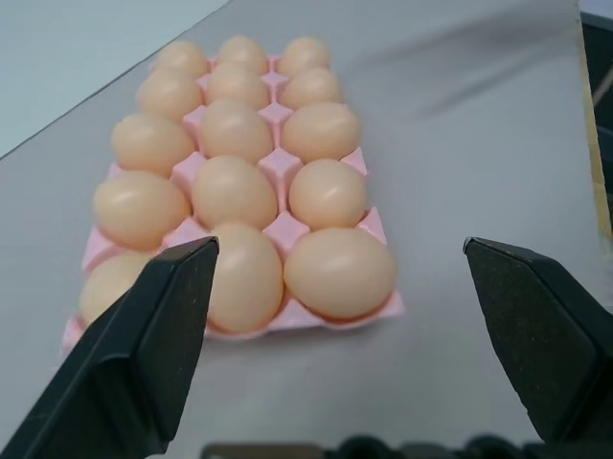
Does the width of the eggs exceed 0.03 metres?

Yes.

In the wrist camera's frame, what's the left/right, up/down and forward/back translation from the egg carton at (284, 233) to the eggs at (339, 272)? A rough figure will do.

Right 0.02 metres, down 0.02 metres, back 0.02 metres.

